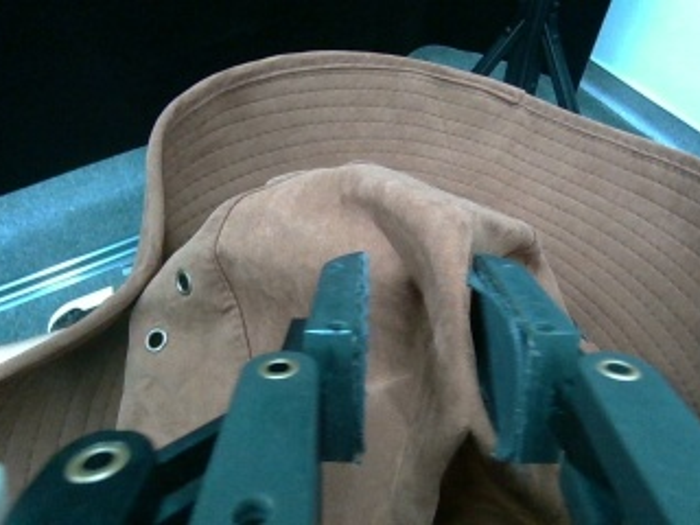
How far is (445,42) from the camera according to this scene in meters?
1.735

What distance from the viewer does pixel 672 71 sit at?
1324 mm

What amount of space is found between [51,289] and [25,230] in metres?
0.260

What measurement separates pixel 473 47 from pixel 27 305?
1597 millimetres

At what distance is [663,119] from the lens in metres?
1.382

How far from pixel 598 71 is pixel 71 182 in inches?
68.15

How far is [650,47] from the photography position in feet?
4.428

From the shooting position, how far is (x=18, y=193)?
1.504 metres

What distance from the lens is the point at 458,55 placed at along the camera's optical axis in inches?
67.32

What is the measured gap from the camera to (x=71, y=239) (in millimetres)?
1377

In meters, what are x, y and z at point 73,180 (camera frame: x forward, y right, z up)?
(1.528, -0.860, 0.256)

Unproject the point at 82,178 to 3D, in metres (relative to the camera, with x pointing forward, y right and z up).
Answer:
(1.531, -0.834, 0.263)

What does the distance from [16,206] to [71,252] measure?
295mm

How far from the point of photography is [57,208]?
1.457 meters

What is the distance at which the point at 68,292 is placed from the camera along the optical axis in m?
1.264

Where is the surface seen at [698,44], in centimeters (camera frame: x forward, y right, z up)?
(122.9, 95.0, 59.3)
